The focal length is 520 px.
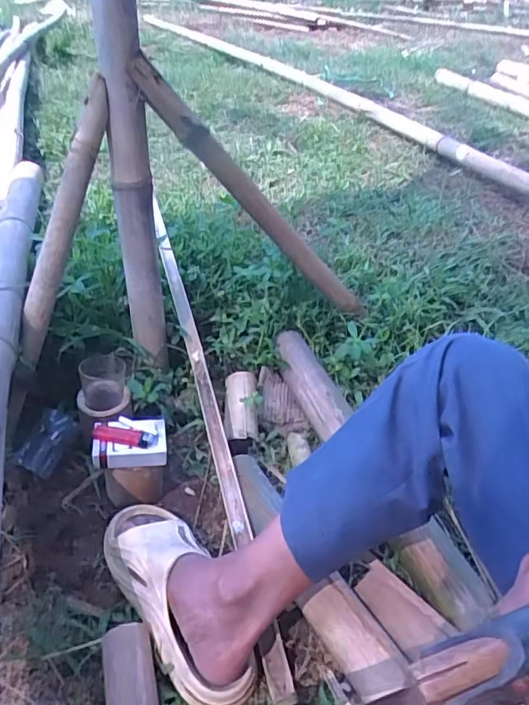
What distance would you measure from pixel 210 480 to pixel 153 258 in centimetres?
36.4

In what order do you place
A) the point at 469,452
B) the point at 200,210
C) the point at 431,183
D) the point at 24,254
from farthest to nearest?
the point at 431,183, the point at 200,210, the point at 24,254, the point at 469,452

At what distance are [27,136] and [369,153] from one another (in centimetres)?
109.5

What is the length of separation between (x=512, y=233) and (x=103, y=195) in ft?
3.454

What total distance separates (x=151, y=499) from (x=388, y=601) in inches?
13.95

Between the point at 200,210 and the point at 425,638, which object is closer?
the point at 425,638

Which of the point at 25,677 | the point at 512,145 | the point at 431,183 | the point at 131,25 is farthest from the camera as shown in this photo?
the point at 512,145

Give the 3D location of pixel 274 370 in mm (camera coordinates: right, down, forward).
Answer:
(19, 33, 969)

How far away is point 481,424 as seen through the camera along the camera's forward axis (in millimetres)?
494

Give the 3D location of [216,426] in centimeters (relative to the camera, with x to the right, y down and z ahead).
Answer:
(-7.4, 11.4, 80.5)

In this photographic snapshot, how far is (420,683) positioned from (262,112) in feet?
6.715

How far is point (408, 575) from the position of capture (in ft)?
2.220

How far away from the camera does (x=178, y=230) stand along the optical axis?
108.9cm

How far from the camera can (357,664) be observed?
565 millimetres

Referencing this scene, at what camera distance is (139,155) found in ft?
2.435

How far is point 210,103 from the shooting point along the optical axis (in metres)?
2.153

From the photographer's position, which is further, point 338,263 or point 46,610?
point 338,263

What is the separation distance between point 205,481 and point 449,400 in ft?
1.421

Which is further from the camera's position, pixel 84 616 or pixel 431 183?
pixel 431 183

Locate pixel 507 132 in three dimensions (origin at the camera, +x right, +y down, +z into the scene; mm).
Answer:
(910, -822, 1954)

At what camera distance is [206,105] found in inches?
84.00

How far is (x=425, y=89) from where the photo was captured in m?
2.335

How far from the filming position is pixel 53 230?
712 millimetres
